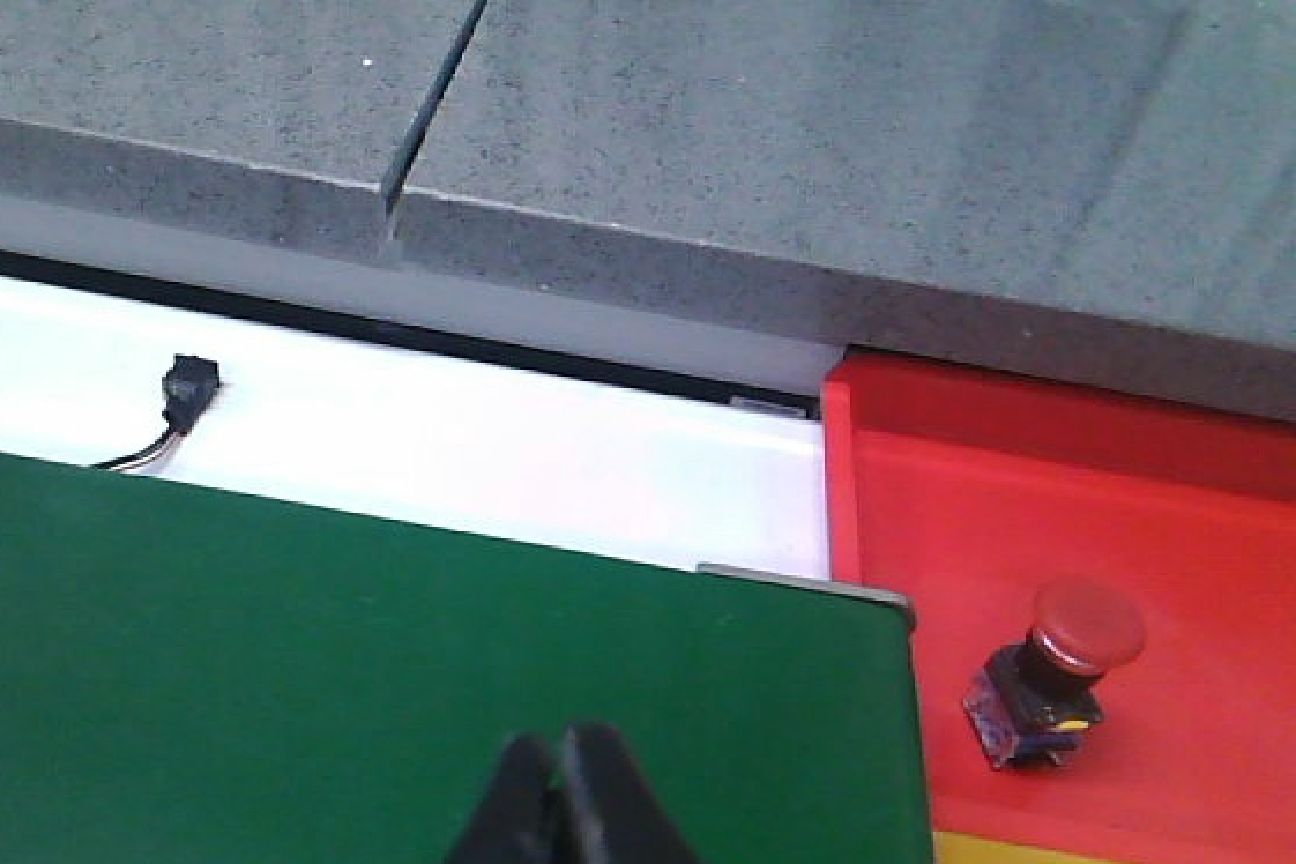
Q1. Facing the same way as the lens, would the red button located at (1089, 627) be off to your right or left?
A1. right

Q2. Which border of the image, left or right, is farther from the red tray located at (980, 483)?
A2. left

